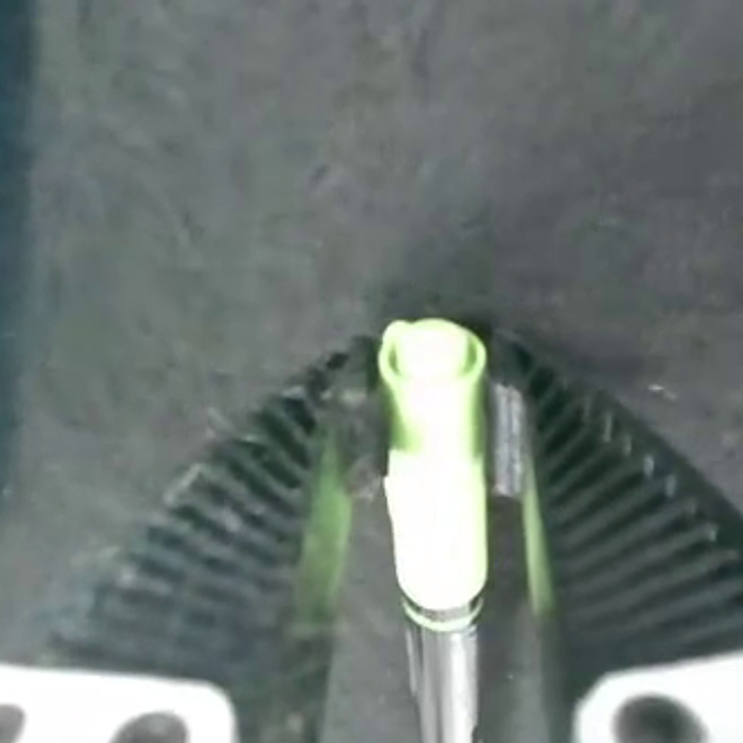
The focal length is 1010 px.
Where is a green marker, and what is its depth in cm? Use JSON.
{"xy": [433, 359], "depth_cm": 12.1}
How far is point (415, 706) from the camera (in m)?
0.165
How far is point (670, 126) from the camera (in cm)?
11.0
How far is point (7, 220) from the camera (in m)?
0.124
